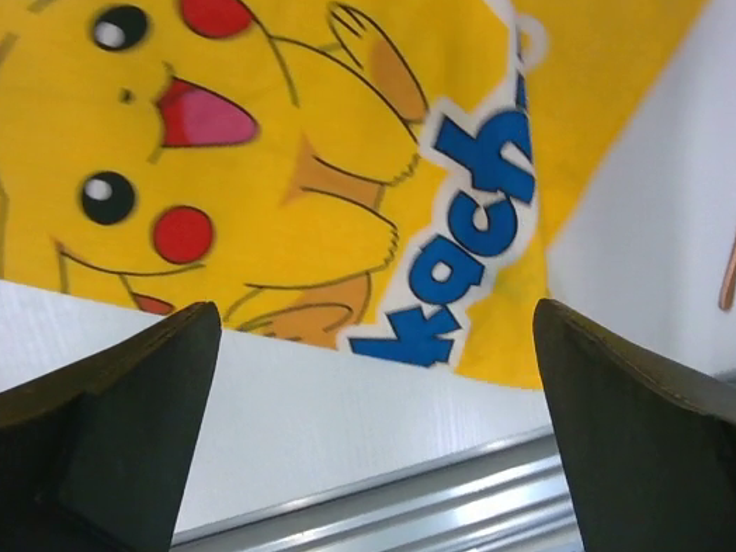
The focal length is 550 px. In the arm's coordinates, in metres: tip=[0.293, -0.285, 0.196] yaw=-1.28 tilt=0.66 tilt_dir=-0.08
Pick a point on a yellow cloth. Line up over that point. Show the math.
Yellow cloth: pixel (256, 110)
Going straight down, the gripper lands at: (296, 200)
Offset right in the picture ≈ -0.020 m
Offset up in the picture ≈ 0.050 m
Picture right, in the arm's axes = (cos(yaw), sin(yaw)) = (cos(-1.28), sin(-1.28)) = (0.287, -0.958)
Picture up, in the arm's axes = (-sin(yaw), cos(yaw)) = (0.958, 0.287)
Move = offset right · picture right + offset up · picture up = -0.020 · (0.287, -0.958) + 0.050 · (0.958, 0.287) = (0.042, 0.034) m
Target = tip + move = (0.293, -0.285) + (0.042, 0.034) = (0.335, -0.251) m
Length of the move = √(0.042² + 0.034²) = 0.054 m
Lined up to begin with (within 0.02 m)? 0.054 ≥ 0.02, so no
